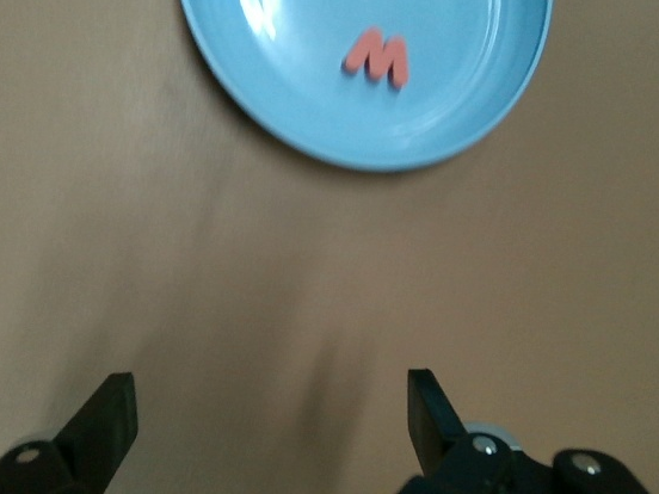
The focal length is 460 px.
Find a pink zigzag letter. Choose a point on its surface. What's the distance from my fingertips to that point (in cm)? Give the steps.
Where the fingertips would meet: pixel (273, 377), depth ≈ 16.4 cm
Pink zigzag letter: pixel (387, 57), depth ≈ 24.2 cm
Ahead = object depth − fingertip depth = 24.2 − 16.4 = 7.8 cm
Right of the fingertips ≈ 5.5 cm
Down from the fingertips ≈ -13.9 cm
Straight-line distance = √(ahead² + right² + down²) = √(7.8² + 5.5² + (-13.9)²) = 16.9 cm
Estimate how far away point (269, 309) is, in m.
0.244
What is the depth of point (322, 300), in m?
0.251
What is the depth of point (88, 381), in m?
0.224
